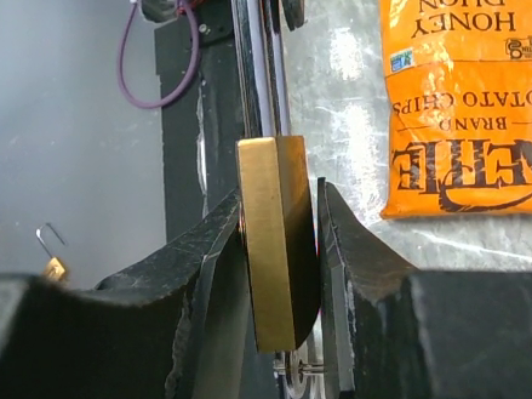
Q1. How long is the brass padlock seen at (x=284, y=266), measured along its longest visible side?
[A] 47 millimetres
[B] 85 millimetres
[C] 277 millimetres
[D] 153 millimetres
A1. A

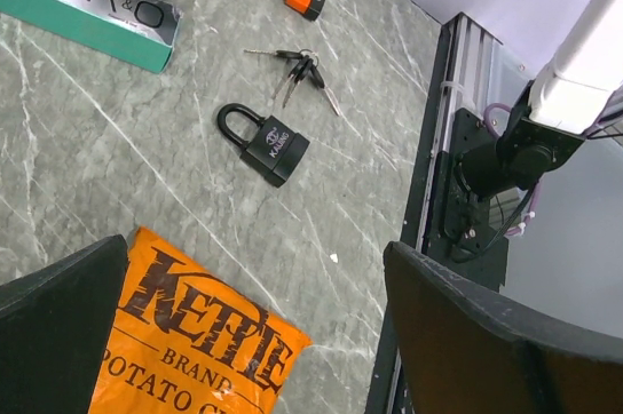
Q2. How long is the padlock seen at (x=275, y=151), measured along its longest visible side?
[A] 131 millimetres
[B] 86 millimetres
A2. B

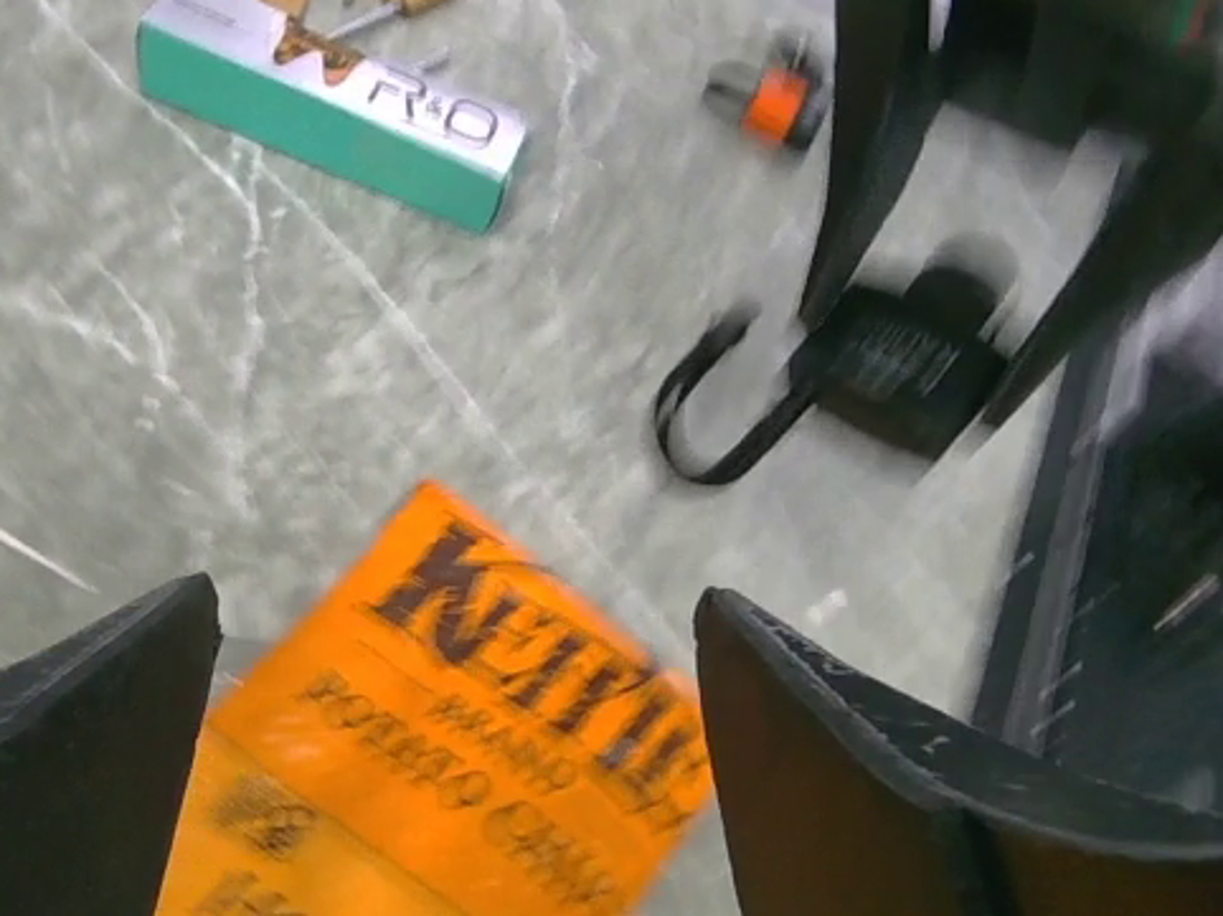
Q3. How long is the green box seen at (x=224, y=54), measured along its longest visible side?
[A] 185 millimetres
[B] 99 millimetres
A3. A

